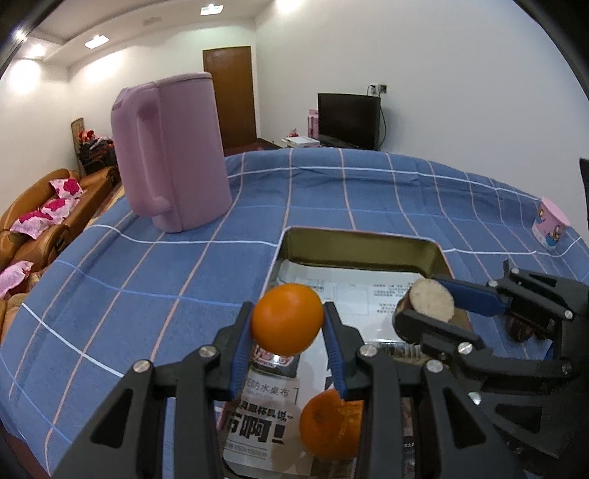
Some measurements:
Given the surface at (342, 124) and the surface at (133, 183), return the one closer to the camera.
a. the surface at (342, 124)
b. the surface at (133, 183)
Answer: b
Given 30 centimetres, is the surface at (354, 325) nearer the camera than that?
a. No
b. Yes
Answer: b
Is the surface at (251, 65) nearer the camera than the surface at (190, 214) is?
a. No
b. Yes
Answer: a
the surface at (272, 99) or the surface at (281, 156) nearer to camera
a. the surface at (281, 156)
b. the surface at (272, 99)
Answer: a
